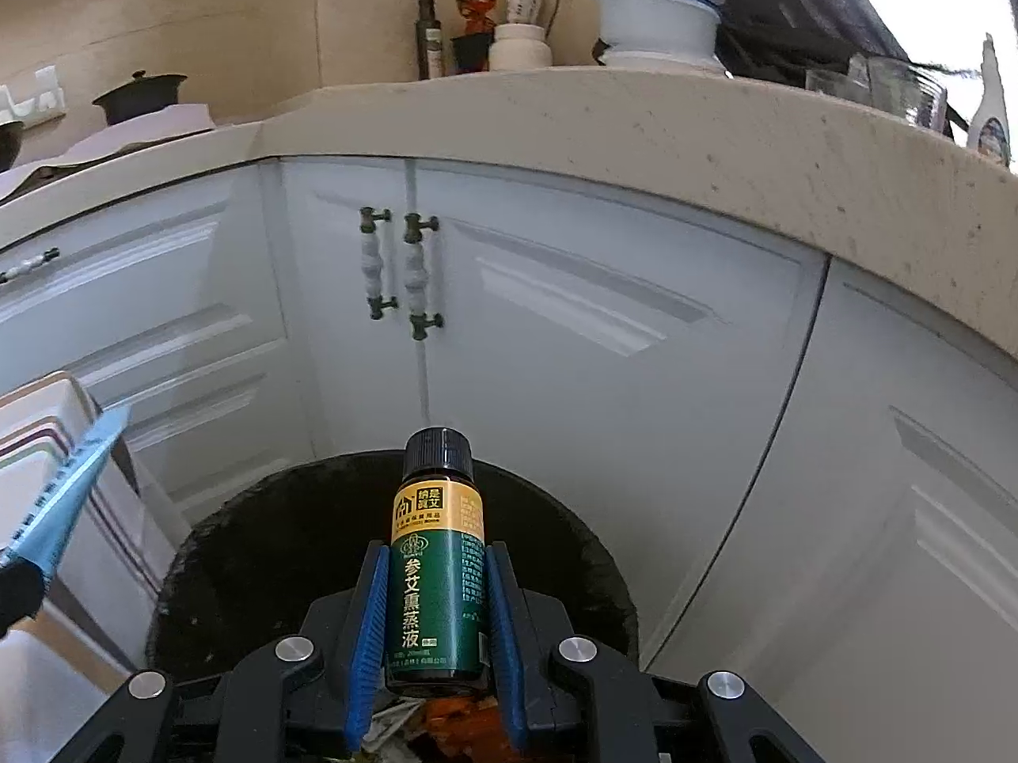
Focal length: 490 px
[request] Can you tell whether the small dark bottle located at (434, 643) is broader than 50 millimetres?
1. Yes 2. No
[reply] 2.
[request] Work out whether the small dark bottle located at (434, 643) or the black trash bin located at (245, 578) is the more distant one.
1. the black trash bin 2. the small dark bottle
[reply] 1.
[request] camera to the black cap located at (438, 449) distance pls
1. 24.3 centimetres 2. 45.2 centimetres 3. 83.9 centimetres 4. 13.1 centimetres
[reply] 4.
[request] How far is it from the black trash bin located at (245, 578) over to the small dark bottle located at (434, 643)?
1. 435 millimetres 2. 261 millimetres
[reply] 2.
